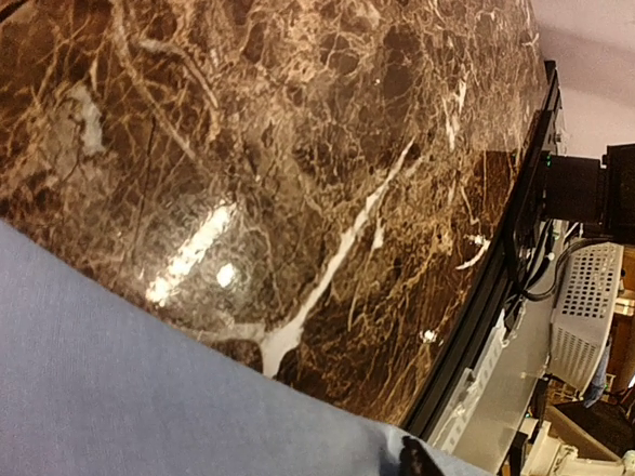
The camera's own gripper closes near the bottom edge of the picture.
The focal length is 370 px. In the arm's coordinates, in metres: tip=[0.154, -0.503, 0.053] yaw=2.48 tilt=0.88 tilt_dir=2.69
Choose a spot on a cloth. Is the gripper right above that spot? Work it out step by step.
Cloth: at (128, 421)
Going straight down, the gripper lands at: (266, 410)
Error right in the picture ≈ -0.048 m
Error up in the picture ≈ 0.032 m (measured parallel to the ground, though from here the point appears below the landing spot)
Picture right, in the arm's axes = (cos(yaw), sin(yaw)) = (cos(2.48), sin(2.48)) = (-0.789, 0.614)
Picture up, in the arm's axes = (-sin(yaw), cos(yaw)) = (-0.614, -0.789)
Move = error right × picture right + error up × picture up = -0.048 × (-0.789, 0.614) + 0.032 × (-0.614, -0.789) = (0.018, -0.055) m
Goal = tip + move = (0.154, -0.503) + (0.018, -0.055) = (0.172, -0.558) m
Distance to move = √(0.018² + (-0.055)²) = 0.058 m
Lined up (within 0.02 m)? 0.058 ≥ 0.02, so no
